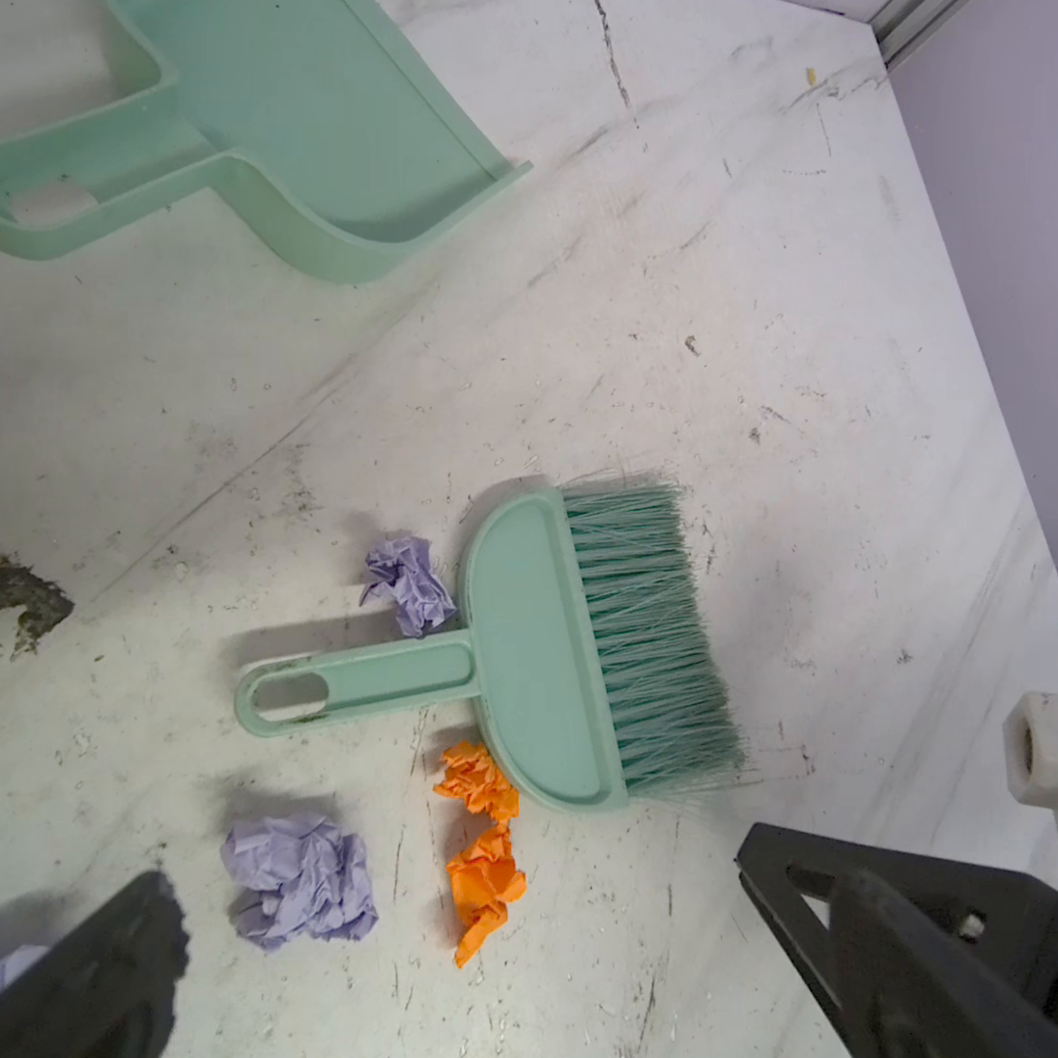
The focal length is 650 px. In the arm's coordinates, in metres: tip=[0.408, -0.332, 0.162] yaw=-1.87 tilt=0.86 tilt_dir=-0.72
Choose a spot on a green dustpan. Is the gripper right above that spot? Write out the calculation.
Green dustpan: at (304, 103)
Where the gripper would land: (330, 832)
Gap right in the image: about -0.031 m
Gap up in the image: about 0.256 m
Image right, in the arm's axes = (cos(yaw), sin(yaw)) = (cos(-1.87), sin(-1.87)) = (-0.295, -0.956)
Image up, in the arm's axes = (-sin(yaw), cos(yaw)) = (0.956, -0.295)
Move = gap right * image right + gap up * image up = -0.031 * (-0.295, -0.956) + 0.256 * (0.956, -0.295) = (0.254, -0.046) m
New position = tip + move = (0.408, -0.332) + (0.254, -0.046) = (0.662, -0.378) m
Distance to move = sqrt(0.254^2 + (-0.046)^2) = 0.258 m
Lined up (within 0.02 m)? 0.258 >= 0.02, so no
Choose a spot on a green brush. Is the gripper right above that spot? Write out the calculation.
Green brush: at (547, 655)
Where the gripper would land: (330, 832)
Gap right in the image: about 0.083 m
Gap up in the image: about 0.057 m
Image right, in the arm's axes = (cos(yaw), sin(yaw)) = (cos(-1.87), sin(-1.87)) = (-0.295, -0.956)
Image up, in the arm's axes = (-sin(yaw), cos(yaw)) = (0.956, -0.295)
Move = gap right * image right + gap up * image up = 0.083 * (-0.295, -0.956) + 0.057 * (0.956, -0.295) = (0.030, -0.096) m
New position = tip + move = (0.408, -0.332) + (0.030, -0.096) = (0.438, -0.428) m
Distance to move = sqrt(0.030^2 + (-0.096)^2) = 0.101 m
Lined up (within 0.02 m)? 0.101 >= 0.02, so no
